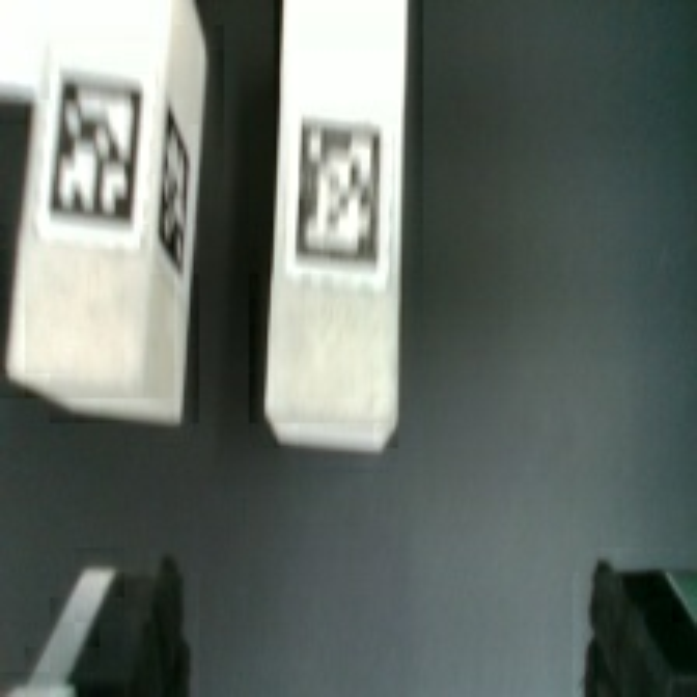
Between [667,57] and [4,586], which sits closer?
[4,586]

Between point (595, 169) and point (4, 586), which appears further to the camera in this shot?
point (595, 169)

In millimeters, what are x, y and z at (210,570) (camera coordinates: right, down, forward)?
(-40, 35, 136)

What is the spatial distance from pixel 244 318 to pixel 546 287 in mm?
90

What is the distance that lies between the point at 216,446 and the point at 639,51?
0.487ft

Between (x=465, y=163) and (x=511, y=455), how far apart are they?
5.1 cm

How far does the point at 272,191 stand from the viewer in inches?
5.78

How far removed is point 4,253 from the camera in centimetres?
13.9

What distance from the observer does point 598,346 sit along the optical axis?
5.83 inches

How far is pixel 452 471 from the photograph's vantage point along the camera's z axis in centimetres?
14.2

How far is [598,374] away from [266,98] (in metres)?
0.110

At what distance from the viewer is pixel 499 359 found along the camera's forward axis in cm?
14.6

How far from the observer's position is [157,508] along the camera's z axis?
0.448 feet

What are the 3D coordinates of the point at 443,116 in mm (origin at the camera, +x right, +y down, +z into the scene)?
(27, -38, 148)

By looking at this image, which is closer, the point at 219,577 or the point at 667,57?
the point at 219,577

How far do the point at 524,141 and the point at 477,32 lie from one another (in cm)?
2.4

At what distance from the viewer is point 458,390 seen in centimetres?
14.5

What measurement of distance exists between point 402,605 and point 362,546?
0.048 feet

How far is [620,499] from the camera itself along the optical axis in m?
0.145

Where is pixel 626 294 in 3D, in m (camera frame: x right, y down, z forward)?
(0.083, -0.008, 0.150)

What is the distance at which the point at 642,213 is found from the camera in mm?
152
